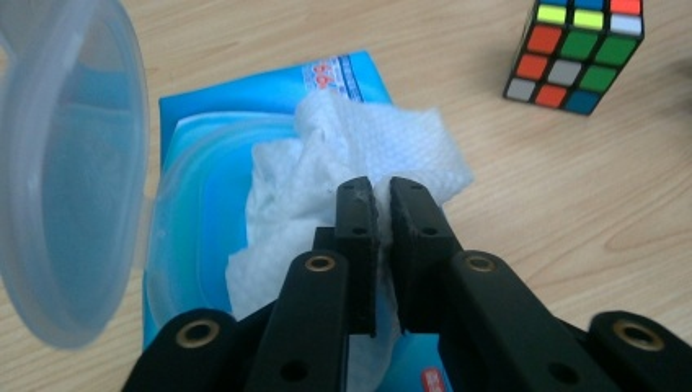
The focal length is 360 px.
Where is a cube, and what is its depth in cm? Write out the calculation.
Location: (583, 38)
Endpoints: (522, 38), (627, 61)
Apparent size = √((627 − 522)² + (61 − 38)²) = 107 px
Physical size ≈ 5.7 cm
Depth = focal length × physical size ÷ apparent size = 360 × 5.7 ÷ 107 = 19.2 cm
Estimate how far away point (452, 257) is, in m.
0.075
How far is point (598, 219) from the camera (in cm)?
19.1
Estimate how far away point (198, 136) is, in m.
0.155
